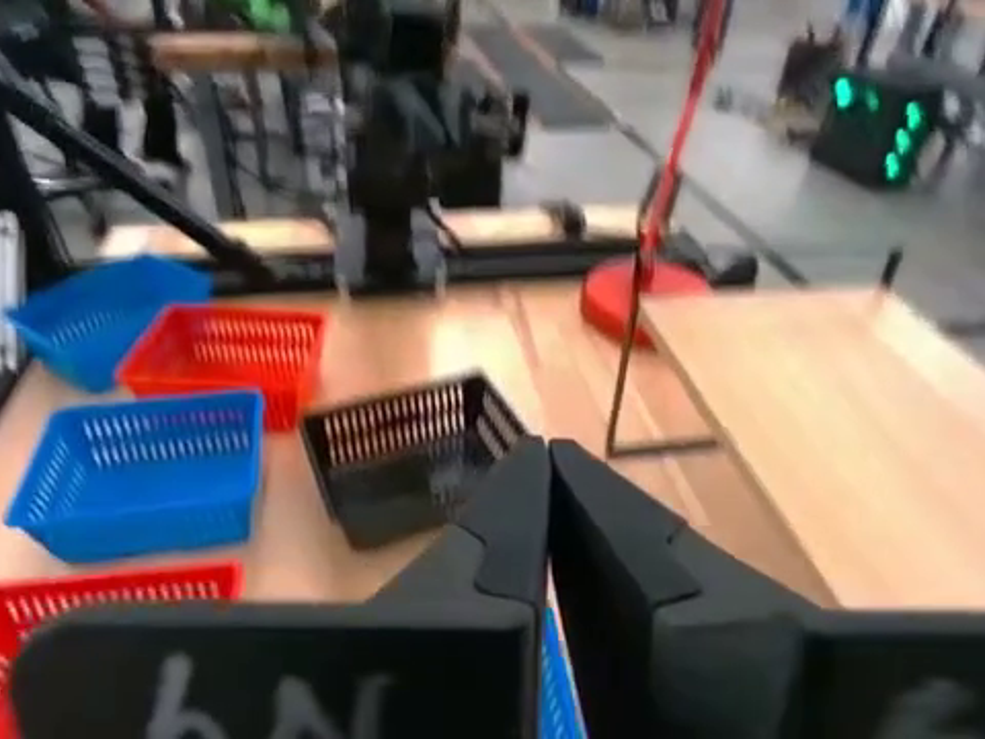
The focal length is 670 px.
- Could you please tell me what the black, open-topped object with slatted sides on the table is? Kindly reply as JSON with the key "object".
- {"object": "basket"}
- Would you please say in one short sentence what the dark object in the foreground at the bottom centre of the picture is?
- It is a black gripper with two jaws.
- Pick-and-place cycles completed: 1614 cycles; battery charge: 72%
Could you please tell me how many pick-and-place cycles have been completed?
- 1614 cycles
- Tell me the sideways offset of the tilted black basket at 415,452 relative to the end effector.
- Left 0.06 m.
- Along the gripper's forward direction, how far do the fingertips have left to the tilted black basket at 415,452?
- 0.38 m.
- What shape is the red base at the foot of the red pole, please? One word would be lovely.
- Round
